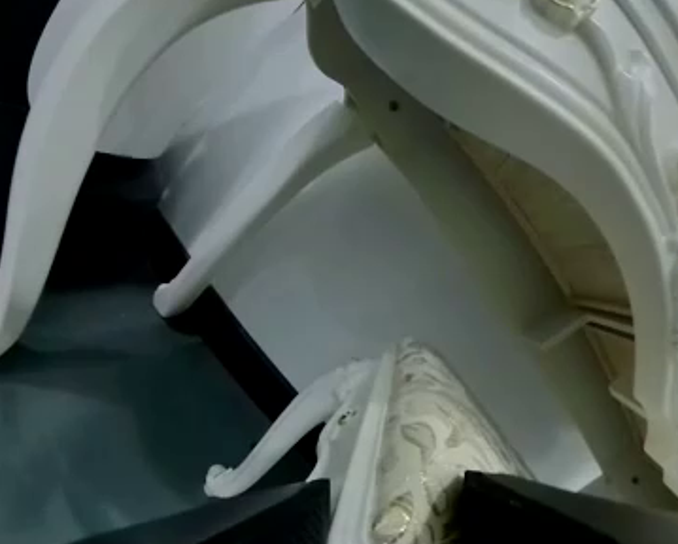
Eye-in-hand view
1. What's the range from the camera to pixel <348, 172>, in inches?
Somewhere near 21.4 in.
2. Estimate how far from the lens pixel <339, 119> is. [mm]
Roughly 440 mm.
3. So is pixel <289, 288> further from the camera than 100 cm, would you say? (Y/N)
N.
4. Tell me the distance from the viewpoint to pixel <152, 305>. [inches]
It's 22.7 in away.
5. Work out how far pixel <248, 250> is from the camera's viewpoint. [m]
It's about 0.601 m away.
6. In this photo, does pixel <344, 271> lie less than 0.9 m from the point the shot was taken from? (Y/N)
Y.
